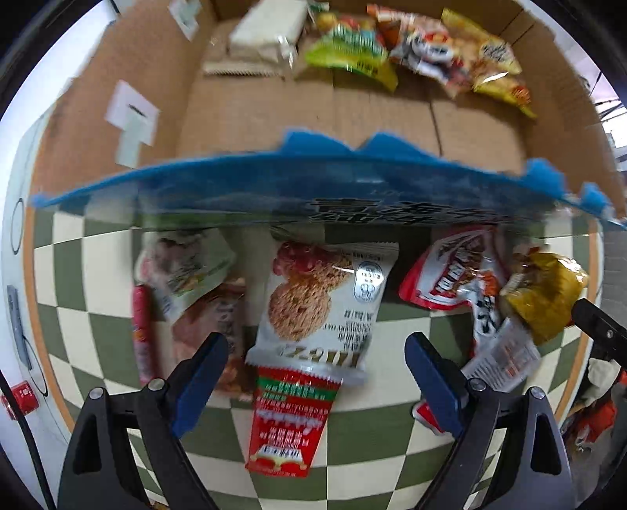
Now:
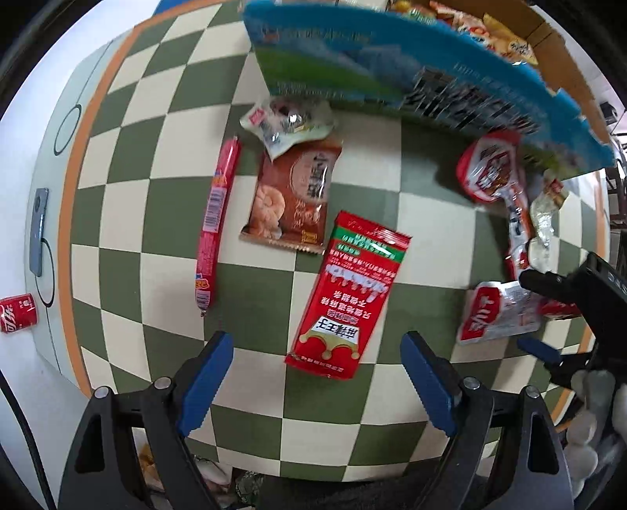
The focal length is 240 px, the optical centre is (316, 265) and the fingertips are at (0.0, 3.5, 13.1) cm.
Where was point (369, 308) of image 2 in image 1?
[307, 437]
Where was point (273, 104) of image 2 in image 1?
[156, 256]
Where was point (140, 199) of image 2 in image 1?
[88, 331]
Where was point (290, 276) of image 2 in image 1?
[228, 413]
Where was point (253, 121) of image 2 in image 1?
[145, 273]
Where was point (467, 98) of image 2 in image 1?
[409, 210]
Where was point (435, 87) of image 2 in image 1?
[351, 209]
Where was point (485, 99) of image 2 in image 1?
[441, 209]
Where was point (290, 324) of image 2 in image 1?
[240, 446]
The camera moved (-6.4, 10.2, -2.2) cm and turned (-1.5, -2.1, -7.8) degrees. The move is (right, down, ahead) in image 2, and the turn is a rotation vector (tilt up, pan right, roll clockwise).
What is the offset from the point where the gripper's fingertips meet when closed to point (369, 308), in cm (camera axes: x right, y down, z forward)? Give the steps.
In image 1: (307, 437)
Lens distortion: too large to triangulate
Depth by eye ≈ 18.9 cm
Right of the camera ≈ 4.3 cm
Down from the camera ≈ 3.5 cm
From the fingertips = (right, down, depth) - fingertips = (4.3, 3.5, 18.9) - (0.0, 3.5, 13.1) = (4.3, 0.0, 5.8) cm
Between the fingers? no
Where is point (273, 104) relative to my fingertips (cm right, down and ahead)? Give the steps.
In image 1: (156, 256)
Lens distortion: too large to triangulate
Depth by eye ≈ 16.2 cm
Right of the camera ≈ -3.5 cm
Down from the camera ≈ -13.2 cm
From the fingertips = (right, down, depth) - fingertips = (-3.5, -13.2, 16.2) - (0.0, 3.5, 13.1) = (-3.5, -16.7, 3.1) cm
Between the fingers? no
